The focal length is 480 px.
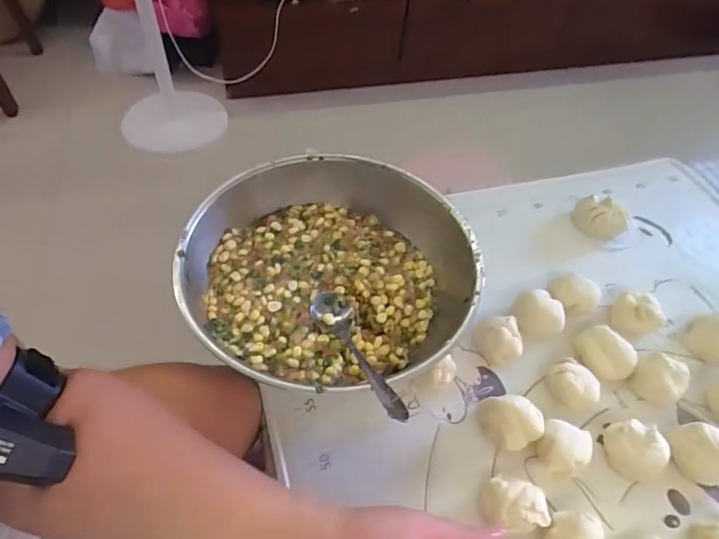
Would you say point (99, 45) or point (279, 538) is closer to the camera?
point (279, 538)

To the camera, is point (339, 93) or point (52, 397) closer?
point (52, 397)

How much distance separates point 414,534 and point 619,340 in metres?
0.28

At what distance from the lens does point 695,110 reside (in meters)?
1.54

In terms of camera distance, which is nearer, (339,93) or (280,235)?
(280,235)

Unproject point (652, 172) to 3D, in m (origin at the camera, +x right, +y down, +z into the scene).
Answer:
(0.383, -0.127, 0.651)

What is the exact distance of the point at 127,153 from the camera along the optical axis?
1512 mm

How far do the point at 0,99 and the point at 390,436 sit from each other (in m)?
1.51

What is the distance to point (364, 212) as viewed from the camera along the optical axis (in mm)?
535

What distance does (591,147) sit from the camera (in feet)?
5.41

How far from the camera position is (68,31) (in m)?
1.48

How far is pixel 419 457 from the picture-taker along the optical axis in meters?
0.40

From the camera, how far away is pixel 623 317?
0.48 metres

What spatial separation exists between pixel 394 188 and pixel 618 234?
0.27 metres

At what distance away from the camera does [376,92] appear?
5.055 ft

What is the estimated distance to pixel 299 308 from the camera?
16.97 inches

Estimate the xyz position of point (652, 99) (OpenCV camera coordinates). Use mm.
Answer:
(885, -516, 1509)

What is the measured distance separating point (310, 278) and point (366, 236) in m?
0.09

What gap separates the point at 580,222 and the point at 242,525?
476 mm

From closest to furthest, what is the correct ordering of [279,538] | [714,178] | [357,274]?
[279,538], [357,274], [714,178]

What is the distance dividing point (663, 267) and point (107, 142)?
158.6 cm

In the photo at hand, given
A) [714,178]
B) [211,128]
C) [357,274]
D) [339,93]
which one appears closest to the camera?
[357,274]

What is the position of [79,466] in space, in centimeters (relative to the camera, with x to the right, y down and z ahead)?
(-16.2, 11.3, 26.7)
